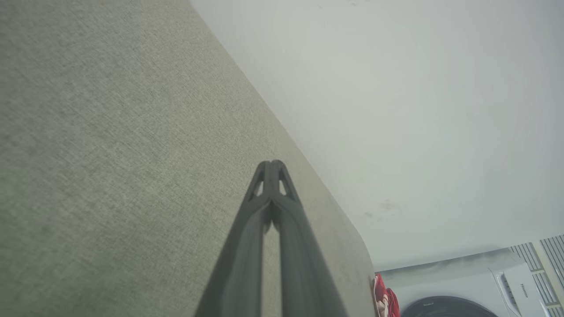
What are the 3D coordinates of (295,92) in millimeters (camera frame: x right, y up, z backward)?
(37, 173, -640)

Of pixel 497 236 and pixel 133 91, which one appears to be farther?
pixel 497 236

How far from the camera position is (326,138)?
0.724 metres

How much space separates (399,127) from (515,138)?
36.6 centimetres

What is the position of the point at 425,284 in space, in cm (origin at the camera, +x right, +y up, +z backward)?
(72.5, -68.5, -106.8)

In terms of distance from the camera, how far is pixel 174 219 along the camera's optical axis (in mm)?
170

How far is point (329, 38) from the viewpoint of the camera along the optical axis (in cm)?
54.5

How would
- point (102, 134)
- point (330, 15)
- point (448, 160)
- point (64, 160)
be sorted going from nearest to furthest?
point (64, 160) < point (102, 134) < point (330, 15) < point (448, 160)

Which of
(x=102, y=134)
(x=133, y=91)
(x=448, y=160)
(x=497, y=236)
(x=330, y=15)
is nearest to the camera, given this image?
(x=102, y=134)

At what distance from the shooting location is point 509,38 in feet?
1.617

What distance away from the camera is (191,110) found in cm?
22.7

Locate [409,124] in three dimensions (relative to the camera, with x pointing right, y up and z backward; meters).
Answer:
(0.389, 0.082, -0.662)

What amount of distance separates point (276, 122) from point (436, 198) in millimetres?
778

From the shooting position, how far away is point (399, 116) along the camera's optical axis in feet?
2.131

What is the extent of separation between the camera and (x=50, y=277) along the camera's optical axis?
105 millimetres

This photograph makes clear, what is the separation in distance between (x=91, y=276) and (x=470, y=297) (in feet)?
4.729

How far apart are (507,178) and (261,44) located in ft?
3.126

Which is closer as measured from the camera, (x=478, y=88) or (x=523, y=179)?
(x=478, y=88)

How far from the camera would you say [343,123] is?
68.5 cm

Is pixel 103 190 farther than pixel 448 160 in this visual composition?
No

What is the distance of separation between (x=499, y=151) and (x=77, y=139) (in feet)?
3.266

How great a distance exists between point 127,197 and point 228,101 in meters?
0.178

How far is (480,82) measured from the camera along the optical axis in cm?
56.4
